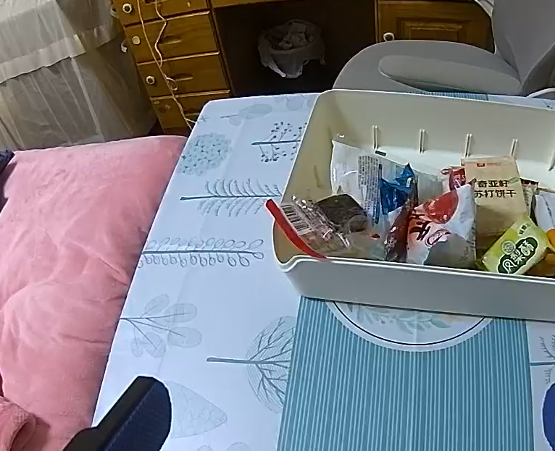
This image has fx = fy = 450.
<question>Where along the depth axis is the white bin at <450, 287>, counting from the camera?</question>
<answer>0.364 m</answer>
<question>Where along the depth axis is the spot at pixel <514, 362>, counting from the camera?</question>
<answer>0.366 m</answer>
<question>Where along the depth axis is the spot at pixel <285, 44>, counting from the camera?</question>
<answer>1.681 m</answer>
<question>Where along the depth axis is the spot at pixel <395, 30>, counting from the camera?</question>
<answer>1.206 m</answer>
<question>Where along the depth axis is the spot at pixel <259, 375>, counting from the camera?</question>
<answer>0.414 m</answer>
